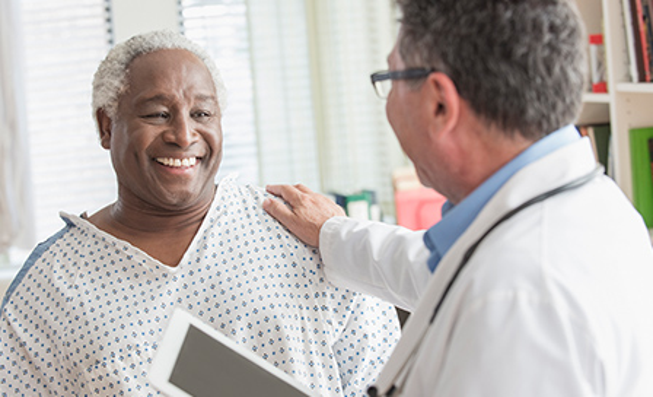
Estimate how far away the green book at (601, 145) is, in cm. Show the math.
Edges: (596, 124), (606, 172)
Physical size ≈ 16.6 cm
Apparent size = √((606 − 596)² + (172 − 124)²) = 49 px
Focal length ≈ 810 px
Distance from the camera = focal length × physical size / apparent size = 810 × 16.6 / 49 = 274.4 cm
